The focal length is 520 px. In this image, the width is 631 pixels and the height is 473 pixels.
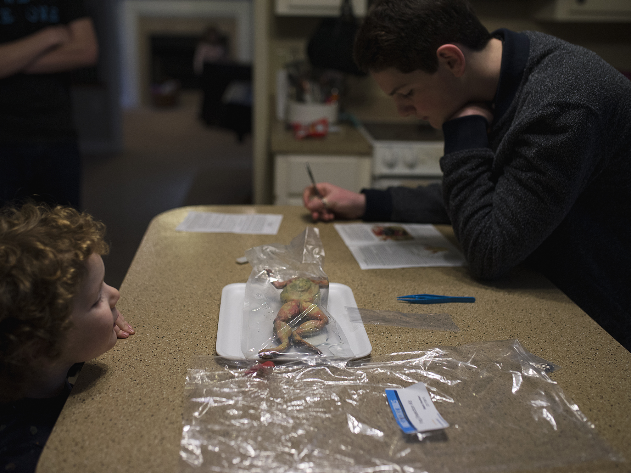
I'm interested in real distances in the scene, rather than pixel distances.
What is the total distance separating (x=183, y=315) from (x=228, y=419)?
29 centimetres

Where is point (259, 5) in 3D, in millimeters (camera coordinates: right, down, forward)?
(-266, -1099, 2474)

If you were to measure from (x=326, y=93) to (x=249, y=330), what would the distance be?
1.92m

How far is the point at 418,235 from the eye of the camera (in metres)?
1.29

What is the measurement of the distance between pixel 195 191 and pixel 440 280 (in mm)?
3613

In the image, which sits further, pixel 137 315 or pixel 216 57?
pixel 216 57

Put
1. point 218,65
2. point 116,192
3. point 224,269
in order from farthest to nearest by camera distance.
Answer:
point 218,65, point 116,192, point 224,269

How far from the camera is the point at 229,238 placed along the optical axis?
1225 millimetres

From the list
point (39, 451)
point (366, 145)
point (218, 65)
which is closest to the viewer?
point (39, 451)

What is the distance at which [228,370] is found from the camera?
71cm

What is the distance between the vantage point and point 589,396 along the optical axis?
69 cm

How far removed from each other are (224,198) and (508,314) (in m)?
3.52

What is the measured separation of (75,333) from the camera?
668mm

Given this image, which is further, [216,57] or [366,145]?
[216,57]

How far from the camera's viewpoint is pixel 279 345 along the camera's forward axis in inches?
29.9

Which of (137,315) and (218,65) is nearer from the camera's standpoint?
(137,315)

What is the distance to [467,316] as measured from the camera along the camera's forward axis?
2.93 ft

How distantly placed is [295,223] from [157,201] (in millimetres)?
3018

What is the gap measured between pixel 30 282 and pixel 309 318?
395 millimetres

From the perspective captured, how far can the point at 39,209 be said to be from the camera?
74 cm

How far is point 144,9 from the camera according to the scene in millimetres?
8196

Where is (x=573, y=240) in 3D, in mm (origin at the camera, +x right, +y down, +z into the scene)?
(526, 8, 1079)

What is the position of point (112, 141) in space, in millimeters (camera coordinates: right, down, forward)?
(-2118, -989, 5398)
